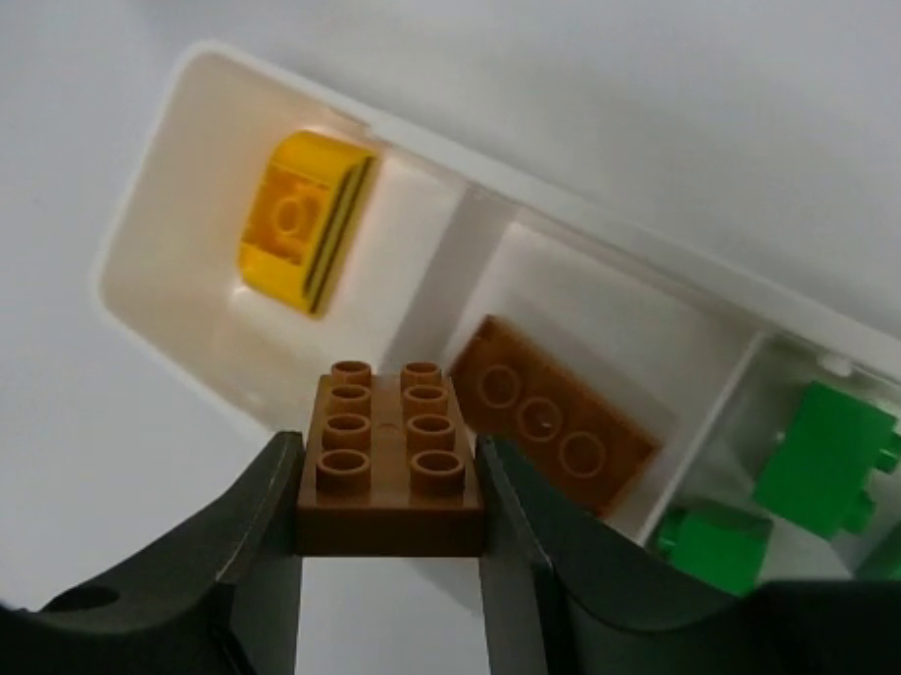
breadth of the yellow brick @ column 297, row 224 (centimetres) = 3.6
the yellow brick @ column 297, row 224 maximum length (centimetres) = 6.1
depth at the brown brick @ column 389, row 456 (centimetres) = 14.2
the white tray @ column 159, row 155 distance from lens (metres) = 0.256
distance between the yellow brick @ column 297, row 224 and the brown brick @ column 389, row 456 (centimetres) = 14.4
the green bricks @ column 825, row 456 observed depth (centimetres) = 17.4
